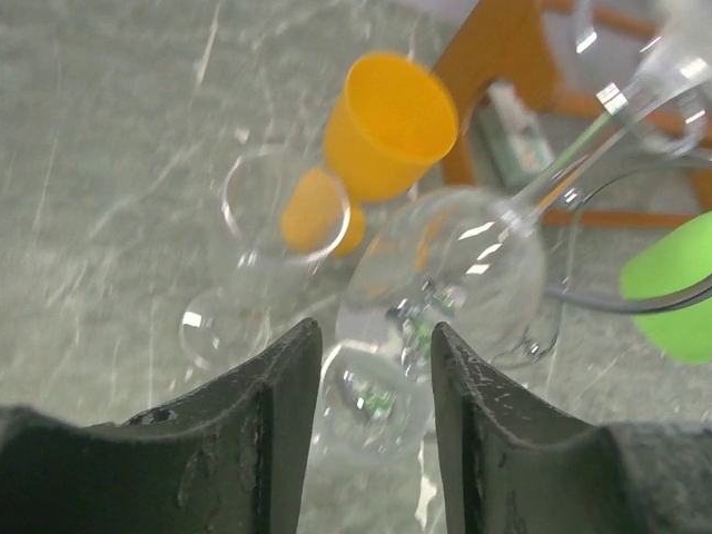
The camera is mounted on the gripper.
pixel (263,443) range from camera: 8 centimetres
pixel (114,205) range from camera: 39 centimetres
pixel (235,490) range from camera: 7 centimetres
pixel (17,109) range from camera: 39 centimetres
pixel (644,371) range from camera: 53 centimetres
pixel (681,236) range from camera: 28 centimetres
